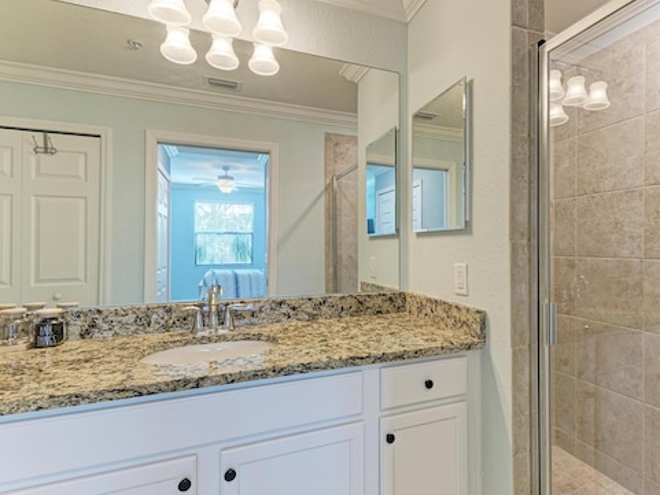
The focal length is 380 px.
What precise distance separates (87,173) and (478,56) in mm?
1476

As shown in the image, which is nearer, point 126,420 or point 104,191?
point 126,420

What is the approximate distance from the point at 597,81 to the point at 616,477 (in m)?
1.81

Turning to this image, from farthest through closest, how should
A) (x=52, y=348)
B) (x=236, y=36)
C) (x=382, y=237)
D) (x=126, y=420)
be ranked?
1. (x=382, y=237)
2. (x=236, y=36)
3. (x=52, y=348)
4. (x=126, y=420)

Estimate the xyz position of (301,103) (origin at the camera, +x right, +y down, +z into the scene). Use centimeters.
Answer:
(-12, -66, 173)

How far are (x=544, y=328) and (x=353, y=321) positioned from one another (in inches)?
30.1

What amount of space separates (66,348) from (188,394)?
0.56m

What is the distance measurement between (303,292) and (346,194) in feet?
1.68

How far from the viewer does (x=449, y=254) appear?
1458 mm

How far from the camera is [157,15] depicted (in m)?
1.38

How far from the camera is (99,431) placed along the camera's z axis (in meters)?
0.94

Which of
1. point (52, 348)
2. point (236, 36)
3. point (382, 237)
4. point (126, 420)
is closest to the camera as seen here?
point (126, 420)

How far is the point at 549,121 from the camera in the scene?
3.84 feet

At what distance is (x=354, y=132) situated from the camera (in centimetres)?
182

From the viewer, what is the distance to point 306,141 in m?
1.76

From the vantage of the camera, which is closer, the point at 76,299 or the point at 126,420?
the point at 126,420

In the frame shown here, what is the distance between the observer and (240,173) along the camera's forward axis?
165 centimetres

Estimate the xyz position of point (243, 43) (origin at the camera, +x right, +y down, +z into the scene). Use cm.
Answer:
(-35, -85, 160)

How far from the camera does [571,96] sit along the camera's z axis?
4.66ft

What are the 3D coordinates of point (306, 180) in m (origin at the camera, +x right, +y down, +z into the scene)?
(-0.10, -0.31, 1.76)

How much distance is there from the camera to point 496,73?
1214 mm

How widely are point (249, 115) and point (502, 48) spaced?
1.04 meters

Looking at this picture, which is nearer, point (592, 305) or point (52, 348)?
point (52, 348)
